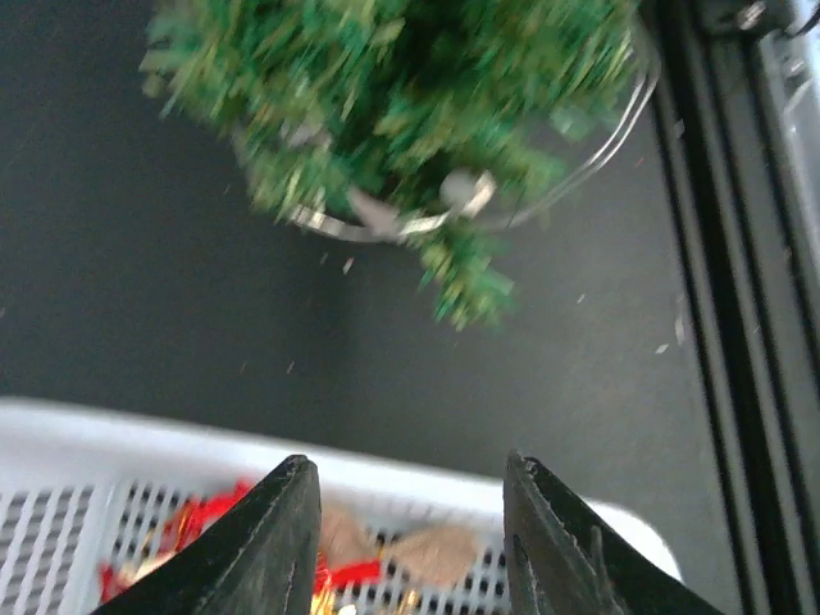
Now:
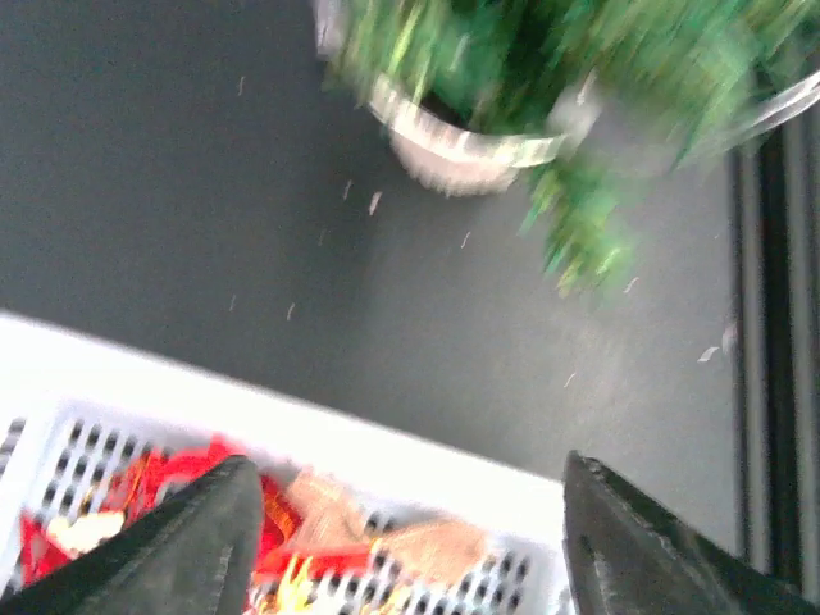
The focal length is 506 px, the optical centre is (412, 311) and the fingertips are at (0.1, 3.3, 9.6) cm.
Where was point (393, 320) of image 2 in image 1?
[377, 361]
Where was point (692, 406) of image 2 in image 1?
[654, 396]
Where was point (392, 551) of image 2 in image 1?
[400, 560]
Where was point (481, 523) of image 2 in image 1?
[471, 525]
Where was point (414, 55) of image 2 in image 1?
[309, 183]
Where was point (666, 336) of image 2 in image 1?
[622, 336]
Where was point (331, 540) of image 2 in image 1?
[345, 555]
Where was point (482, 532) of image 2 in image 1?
[473, 533]
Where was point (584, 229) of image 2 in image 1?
[465, 282]
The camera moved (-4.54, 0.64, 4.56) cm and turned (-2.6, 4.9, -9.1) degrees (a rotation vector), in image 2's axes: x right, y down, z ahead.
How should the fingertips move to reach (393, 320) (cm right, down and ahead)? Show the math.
Same point in image 1: (377, 361)
Lens distortion: small
Corrected for the turn = (377, 361) rotated by (2.6, -4.9, 9.1) degrees = (328, 329)
Shift in x = 328 − 393 = -65 px
Pixels from centre = 328 − 412 = -84 px
Depth = (focal length × move right − pixels from centre × move ahead) / shift = (506 × (-4.54) − (-84) × 4.56) / (-65) = (-2297.24 − (-383.04)) / (-65) = -1914.2 / (-65) = 29.4 cm
Right of the camera = (x − centre x) × depth / focal length = (393 − 412) × 29.4 / 506 = -1.1 cm
Down from the camera = (y − centre y) × depth / focal length = (320 − 311) × 29.4 / 506 = 0.5 cm
From the fingertips = (right, down, depth) − fingertips = (-1.1, 0.5, 29.4) − (0.1, 3.3, 9.6) = (-1.2, -2.8, 19.8) cm
Would the fingertips close on that exact spot? no
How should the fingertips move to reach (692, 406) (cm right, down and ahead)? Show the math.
Same point in image 1: (654, 396)
Lens distortion: small
Corrected for the turn = (654, 396) rotated by (2.6, -4.9, 9.1) degrees = (588, 402)
Shift in x = 588 − 692 = -104 px
Pixels from centre = 588 − 412 = 176 px
Depth = (focal length × move right − pixels from centre × move ahead) / shift = (506 × (-4.54) − 176 × 4.56) / (-104) = (-2297.24 − 802.56) / (-104) = -3099.8 / (-104) = 29.8 cm
Right of the camera ≈ 16.7 cm
Down from the camera ≈ 5.7 cm
From the fingertips = (right, down, depth) − fingertips = (16.7, 5.7, 29.8) − (0.1, 3.3, 9.6) = (16.6, 2.4, 20.2) cm
Would the fingertips close on that exact spot? no
